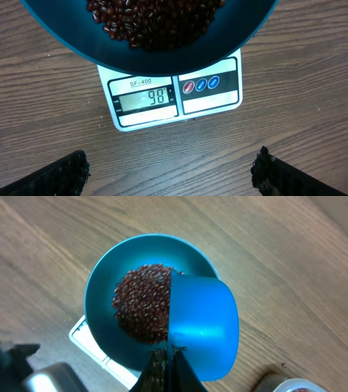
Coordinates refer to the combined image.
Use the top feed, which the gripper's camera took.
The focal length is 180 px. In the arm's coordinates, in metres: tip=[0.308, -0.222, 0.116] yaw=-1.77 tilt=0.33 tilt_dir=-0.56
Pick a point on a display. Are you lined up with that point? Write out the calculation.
Display: at (144, 99)
Going straight down, the gripper lands at: (162, 114)
Offset right in the picture ≈ -0.020 m
Offset up in the picture ≈ 0.017 m
Picture right, in the arm's axes = (cos(yaw), sin(yaw)) = (cos(-1.77), sin(-1.77)) = (-0.198, -0.980)
Picture up, in the arm's axes = (-sin(yaw), cos(yaw)) = (0.980, -0.198)
Move = offset right * picture right + offset up * picture up = -0.020 * (-0.198, -0.980) + 0.017 * (0.980, -0.198) = (0.021, 0.016) m
Goal = tip + move = (0.308, -0.222) + (0.021, 0.016) = (0.329, -0.206) m
Length of the move = sqrt(0.021^2 + 0.016^2) = 0.026 m
Lined up (within 0.02 m)? 0.026 >= 0.02, so no
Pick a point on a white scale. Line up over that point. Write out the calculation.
White scale: at (209, 101)
Going straight down, the gripper lands at: (162, 114)
Offset right in the picture ≈ 0.054 m
Offset up in the picture ≈ 0.015 m
Picture right, in the arm's axes = (cos(yaw), sin(yaw)) = (cos(-1.77), sin(-1.77)) = (-0.198, -0.980)
Picture up, in the arm's axes = (-sin(yaw), cos(yaw)) = (0.980, -0.198)
Move = offset right * picture right + offset up * picture up = 0.054 * (-0.198, -0.980) + 0.015 * (0.980, -0.198) = (0.004, -0.056) m
Goal = tip + move = (0.308, -0.222) + (0.004, -0.056) = (0.312, -0.278) m
Length of the move = sqrt(0.004^2 + (-0.056)^2) = 0.056 m
Already lined up (within 0.02 m)? 0.056 >= 0.02, so no
